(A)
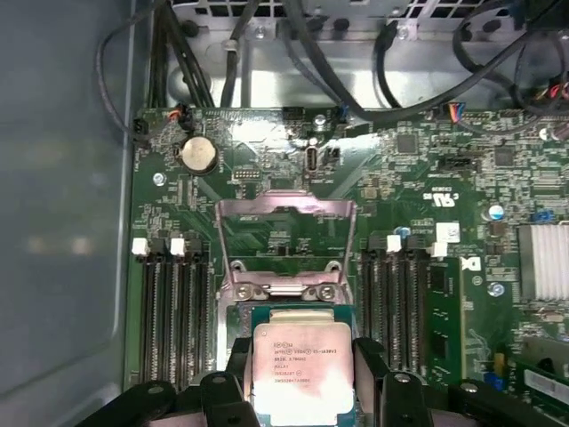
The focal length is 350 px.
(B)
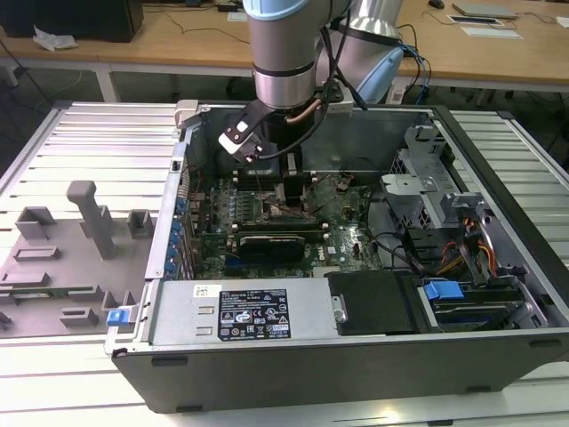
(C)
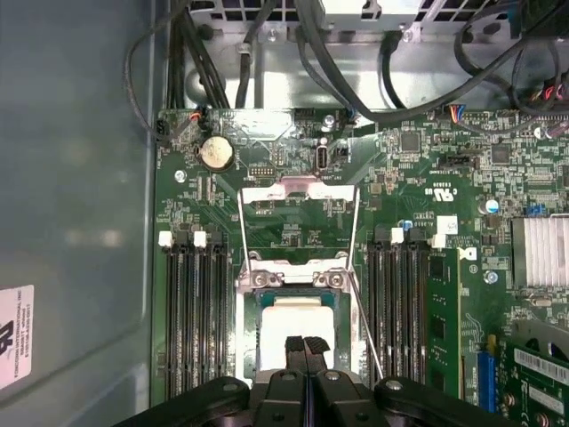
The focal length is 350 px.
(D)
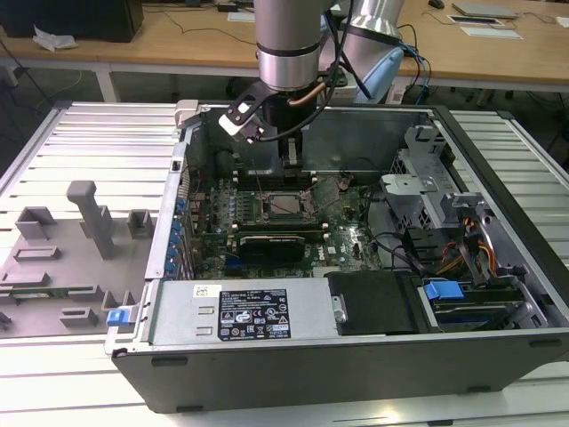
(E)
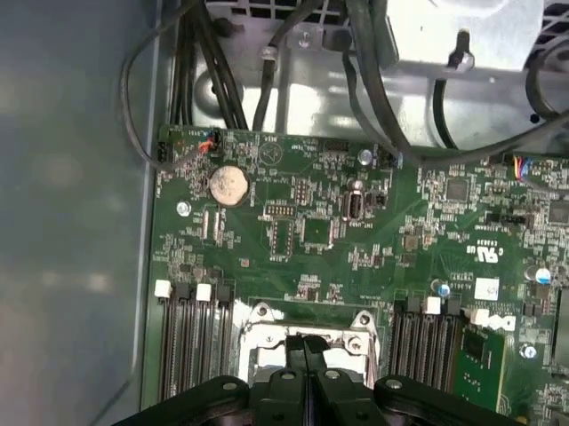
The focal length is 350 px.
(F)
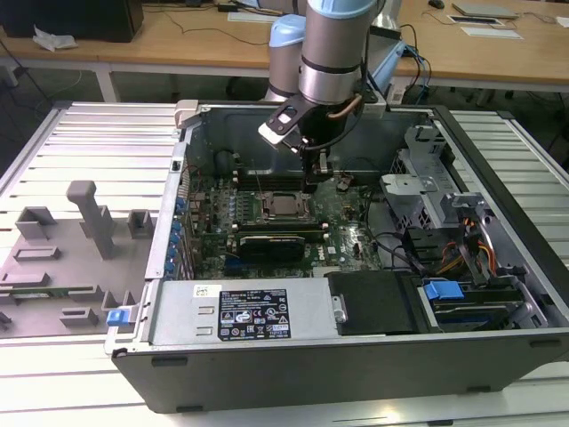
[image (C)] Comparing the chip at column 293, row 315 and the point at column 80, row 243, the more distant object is the chip at column 293, row 315.
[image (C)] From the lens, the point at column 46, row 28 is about 12 cm away.
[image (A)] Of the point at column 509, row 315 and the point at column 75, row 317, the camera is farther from the point at column 509, row 315.
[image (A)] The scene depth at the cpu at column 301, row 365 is 15 cm.
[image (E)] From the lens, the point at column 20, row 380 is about 10 cm away.
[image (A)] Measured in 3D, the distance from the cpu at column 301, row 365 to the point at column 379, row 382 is 5 cm.
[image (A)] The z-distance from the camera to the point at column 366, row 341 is 15 cm.
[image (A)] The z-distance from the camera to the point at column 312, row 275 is 20 cm.
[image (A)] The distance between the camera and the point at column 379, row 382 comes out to 11 cm.
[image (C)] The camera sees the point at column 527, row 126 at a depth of 22 cm.
